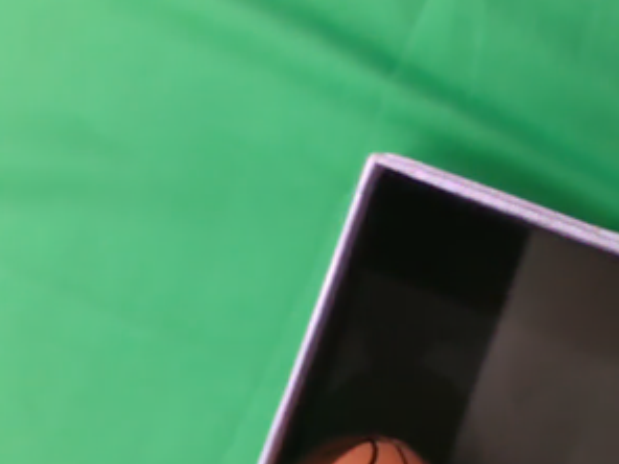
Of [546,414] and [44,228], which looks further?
[44,228]

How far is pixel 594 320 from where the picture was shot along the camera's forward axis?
31.7cm

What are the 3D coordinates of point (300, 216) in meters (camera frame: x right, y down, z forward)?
(-0.003, -0.006, 0.337)

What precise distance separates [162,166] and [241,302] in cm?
5.6

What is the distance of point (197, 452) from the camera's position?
1.107 feet

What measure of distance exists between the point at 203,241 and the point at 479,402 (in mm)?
113

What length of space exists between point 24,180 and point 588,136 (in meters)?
0.201

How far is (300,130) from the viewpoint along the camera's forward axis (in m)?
0.338

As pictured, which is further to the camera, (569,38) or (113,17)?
(113,17)

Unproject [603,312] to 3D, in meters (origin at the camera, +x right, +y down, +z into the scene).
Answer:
(0.101, 0.028, 0.317)

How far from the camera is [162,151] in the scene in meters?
0.344

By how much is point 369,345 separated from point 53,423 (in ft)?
0.381

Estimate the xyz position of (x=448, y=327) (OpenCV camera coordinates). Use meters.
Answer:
(0.048, 0.033, 0.324)

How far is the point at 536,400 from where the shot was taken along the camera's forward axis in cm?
31.9

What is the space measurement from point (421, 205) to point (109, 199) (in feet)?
0.365

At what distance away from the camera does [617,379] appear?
31.5 centimetres

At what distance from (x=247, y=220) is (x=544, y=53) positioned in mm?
120

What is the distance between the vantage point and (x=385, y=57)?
0.336 metres

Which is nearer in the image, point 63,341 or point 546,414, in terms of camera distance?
point 546,414

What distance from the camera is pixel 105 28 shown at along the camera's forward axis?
34.9cm

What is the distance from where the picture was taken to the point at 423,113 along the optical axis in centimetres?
33.2
